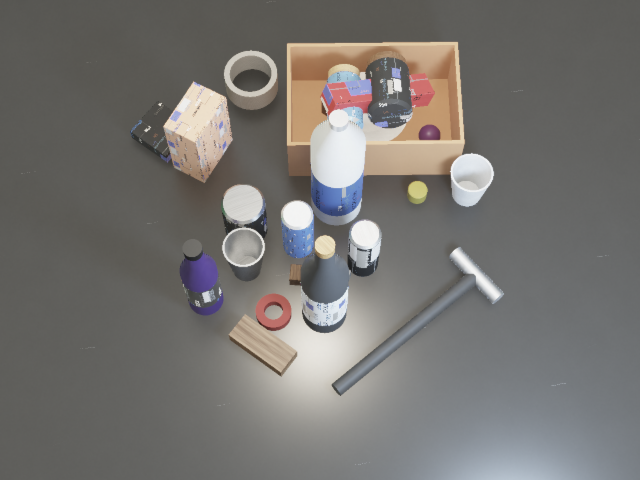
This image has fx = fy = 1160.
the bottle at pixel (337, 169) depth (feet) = 6.0
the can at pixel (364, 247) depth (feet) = 6.2
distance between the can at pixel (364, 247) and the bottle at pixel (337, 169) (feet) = 0.5
